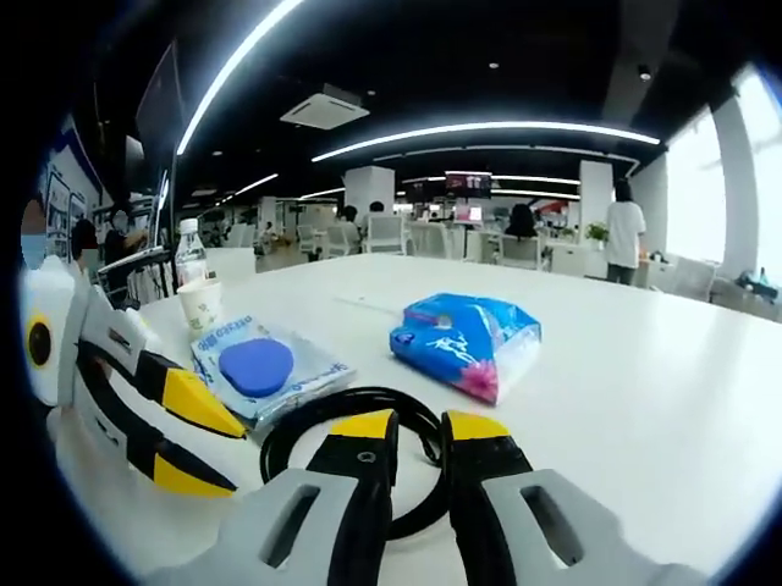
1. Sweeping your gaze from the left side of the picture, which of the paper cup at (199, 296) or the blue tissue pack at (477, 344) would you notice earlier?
The paper cup
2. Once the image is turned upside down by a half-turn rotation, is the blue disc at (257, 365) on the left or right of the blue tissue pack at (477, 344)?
Right
